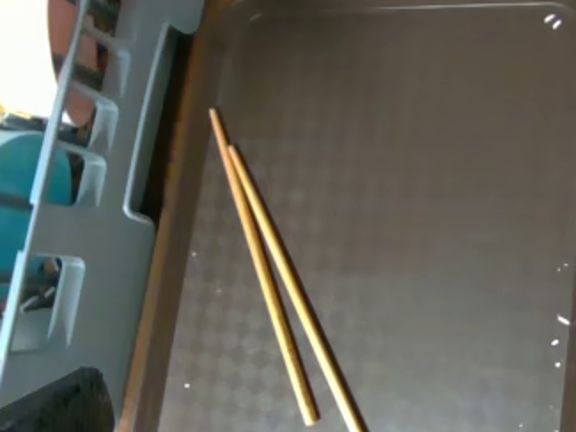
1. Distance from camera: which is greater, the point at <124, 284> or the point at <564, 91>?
point at <124, 284>
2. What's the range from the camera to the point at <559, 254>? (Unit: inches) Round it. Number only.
12
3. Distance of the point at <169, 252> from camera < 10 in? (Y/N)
N.
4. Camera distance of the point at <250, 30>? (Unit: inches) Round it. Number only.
18
